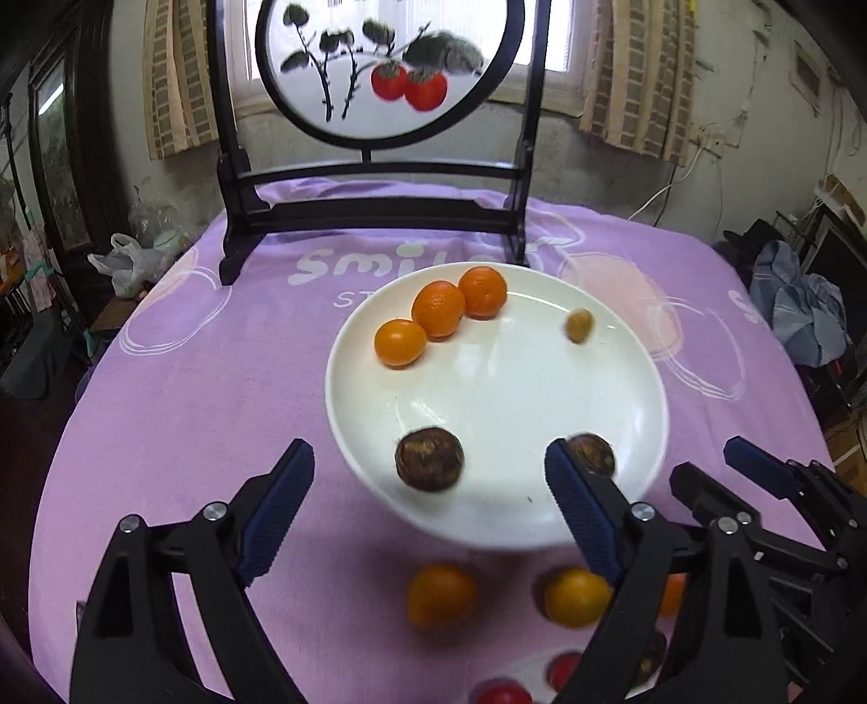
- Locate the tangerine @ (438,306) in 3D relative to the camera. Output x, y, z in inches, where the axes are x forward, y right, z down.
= (10.0, 0.3, -1.5)
